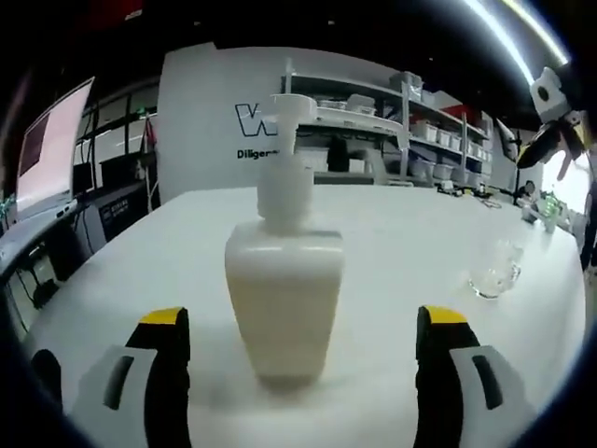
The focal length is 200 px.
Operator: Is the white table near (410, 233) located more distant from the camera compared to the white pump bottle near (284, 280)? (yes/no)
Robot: Yes
